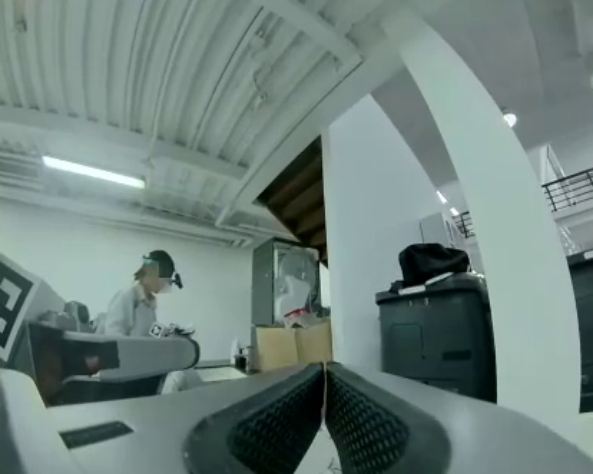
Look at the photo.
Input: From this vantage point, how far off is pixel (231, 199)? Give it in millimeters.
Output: Roughly 2596 millimeters from the viewpoint.
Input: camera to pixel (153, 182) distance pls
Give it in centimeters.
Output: 251.2 centimeters.
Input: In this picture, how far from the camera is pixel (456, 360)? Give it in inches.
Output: It's roughly 25.1 inches from the lens.
